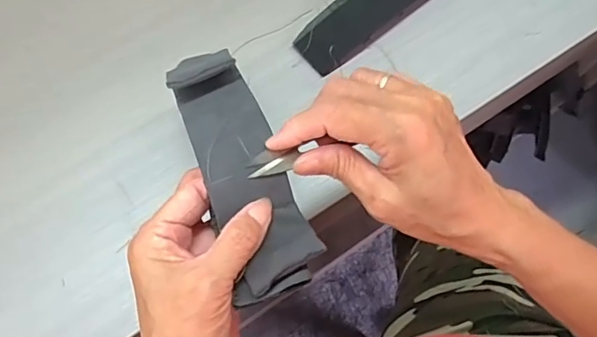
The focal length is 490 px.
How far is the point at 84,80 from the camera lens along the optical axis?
0.453 m

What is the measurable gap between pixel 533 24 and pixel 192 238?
14.48 inches

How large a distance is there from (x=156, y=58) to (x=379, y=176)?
0.983 feet

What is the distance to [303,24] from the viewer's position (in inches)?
16.88

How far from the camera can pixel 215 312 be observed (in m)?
0.239

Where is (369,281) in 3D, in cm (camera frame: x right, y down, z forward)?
(16.0, 25.2, 108.6)

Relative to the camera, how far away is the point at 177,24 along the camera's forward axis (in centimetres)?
48.5

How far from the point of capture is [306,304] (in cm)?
106.8

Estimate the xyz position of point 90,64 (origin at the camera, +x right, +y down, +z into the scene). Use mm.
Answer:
(-198, -99, 463)

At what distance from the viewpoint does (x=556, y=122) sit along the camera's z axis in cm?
101.5

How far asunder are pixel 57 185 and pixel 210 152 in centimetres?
19.1

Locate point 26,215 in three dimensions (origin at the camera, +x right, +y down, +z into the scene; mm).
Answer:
(-212, 37, 379)

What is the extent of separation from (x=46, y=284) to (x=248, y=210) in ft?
0.646

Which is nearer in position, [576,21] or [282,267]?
[282,267]

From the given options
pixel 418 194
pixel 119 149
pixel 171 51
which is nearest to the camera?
pixel 418 194

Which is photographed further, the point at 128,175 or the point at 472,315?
the point at 472,315

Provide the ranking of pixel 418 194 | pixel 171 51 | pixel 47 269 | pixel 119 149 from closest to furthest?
pixel 418 194
pixel 47 269
pixel 119 149
pixel 171 51

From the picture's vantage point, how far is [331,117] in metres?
0.247

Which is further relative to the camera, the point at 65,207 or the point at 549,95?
the point at 549,95

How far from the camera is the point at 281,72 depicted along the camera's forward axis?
1.381 ft

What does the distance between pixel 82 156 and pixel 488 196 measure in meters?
0.321

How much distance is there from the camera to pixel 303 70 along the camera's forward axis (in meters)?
0.420

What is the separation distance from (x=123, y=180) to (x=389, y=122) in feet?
0.805
